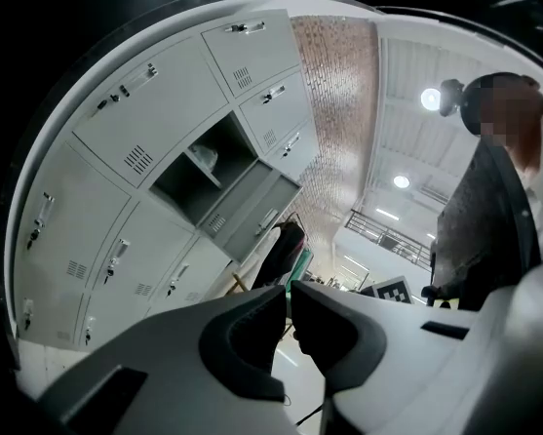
Work out how far point [352, 172] is from the camera's viewpoint. Use meters. Roughly is fine.
Answer: Looks like 3.2 m.
the depth at point [423, 260] (meters)? Roughly is fine.
Answer: 3.3 m, roughly.
What distance is point [367, 180] from the camera at (meters)? Roughly is fine.
Answer: 4.7 m or so.
From where this photo was taken, how far away is point [389, 113] (meters)? Roughly is fine.
Answer: About 2.6 m.
Camera-to-point [396, 96] range (meters)? Roughly is fine.
Answer: Around 2.1 m.
